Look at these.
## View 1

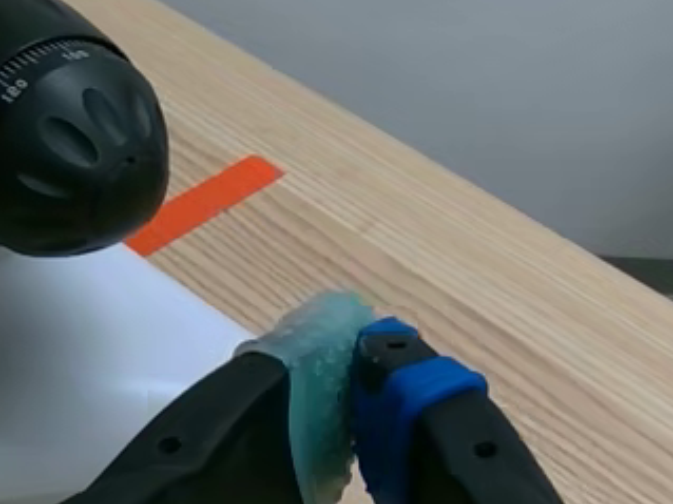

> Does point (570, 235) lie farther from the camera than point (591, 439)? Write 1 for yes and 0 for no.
1
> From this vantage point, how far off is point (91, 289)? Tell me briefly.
Estimated at 25.0 cm.
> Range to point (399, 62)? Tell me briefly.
I'd say 109.8 cm.
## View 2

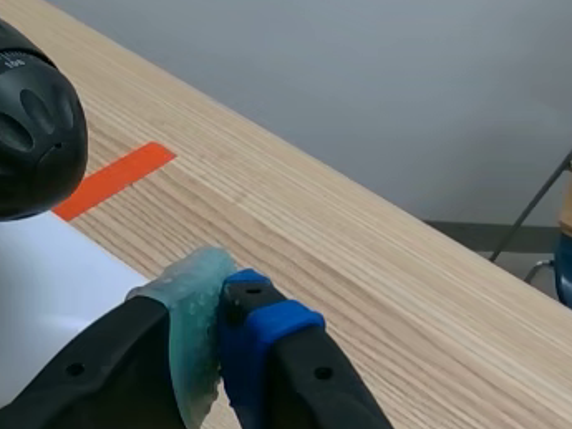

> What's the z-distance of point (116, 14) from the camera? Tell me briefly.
Looks like 97.6 cm.
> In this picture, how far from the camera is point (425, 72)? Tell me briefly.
The camera is 117.3 cm from point (425, 72).
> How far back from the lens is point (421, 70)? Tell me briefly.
117.0 cm from the camera.
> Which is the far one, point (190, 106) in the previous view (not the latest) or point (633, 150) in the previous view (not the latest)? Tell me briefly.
Probably point (633, 150) in the previous view (not the latest).
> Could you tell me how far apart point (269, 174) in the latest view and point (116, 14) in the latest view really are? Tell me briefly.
About 67.1 cm.
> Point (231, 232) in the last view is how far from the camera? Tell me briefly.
I'd say 35.9 cm.
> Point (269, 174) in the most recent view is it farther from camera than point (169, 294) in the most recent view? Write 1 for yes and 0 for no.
1
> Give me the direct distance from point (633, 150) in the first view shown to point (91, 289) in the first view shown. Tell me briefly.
It comes to 111.5 cm.
